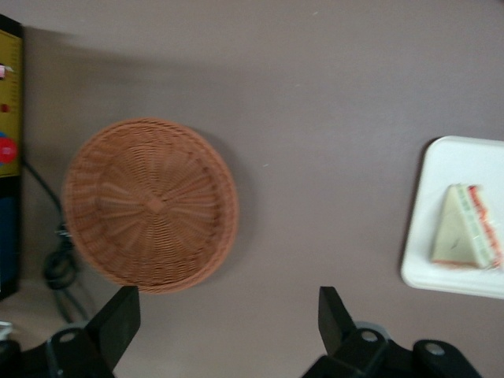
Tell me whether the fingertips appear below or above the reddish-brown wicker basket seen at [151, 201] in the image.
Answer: below
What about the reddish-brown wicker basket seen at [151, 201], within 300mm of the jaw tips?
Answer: no
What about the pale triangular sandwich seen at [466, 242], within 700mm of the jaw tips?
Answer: yes
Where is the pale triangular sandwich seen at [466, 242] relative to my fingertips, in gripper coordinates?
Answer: right 329mm, down 67mm, forward 277mm
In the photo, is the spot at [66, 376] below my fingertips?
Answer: yes
